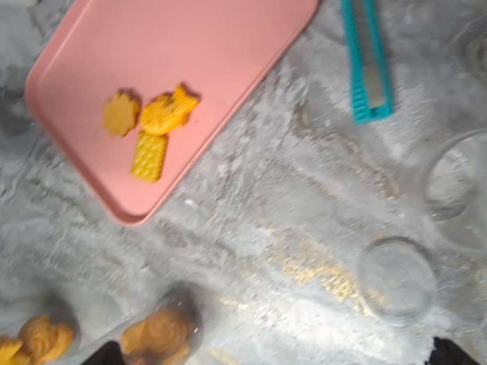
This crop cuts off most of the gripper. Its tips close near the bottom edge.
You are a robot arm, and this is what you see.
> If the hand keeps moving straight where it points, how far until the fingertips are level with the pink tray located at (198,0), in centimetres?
30.3
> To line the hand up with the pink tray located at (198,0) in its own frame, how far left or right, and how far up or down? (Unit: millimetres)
left by 87, up by 97
